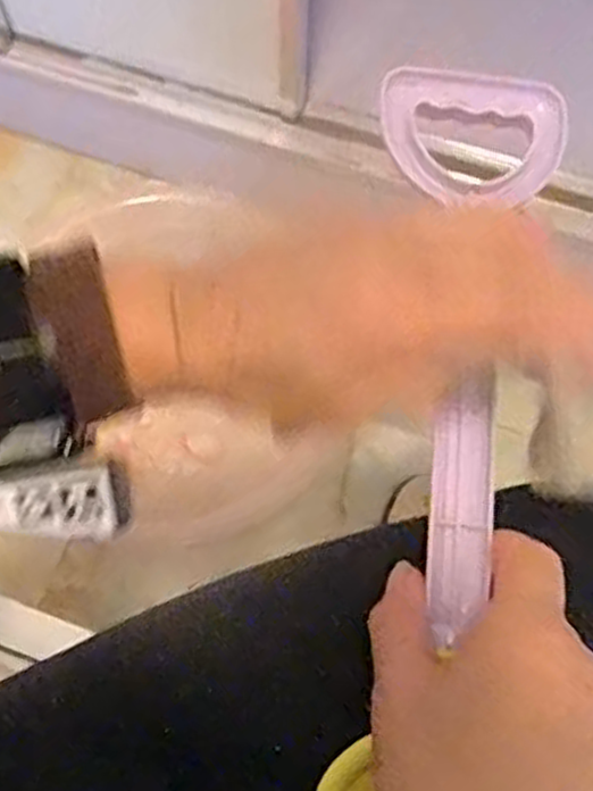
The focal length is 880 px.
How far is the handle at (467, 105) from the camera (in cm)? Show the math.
Edge pixels: (381, 134), (567, 134)
True span ≈ 7.3 cm
Span in pixels = 567 - 381 = 186 px
Depth = focal length * true span / span in pixels = 880 * 7.3 / 186 = 34.5 cm
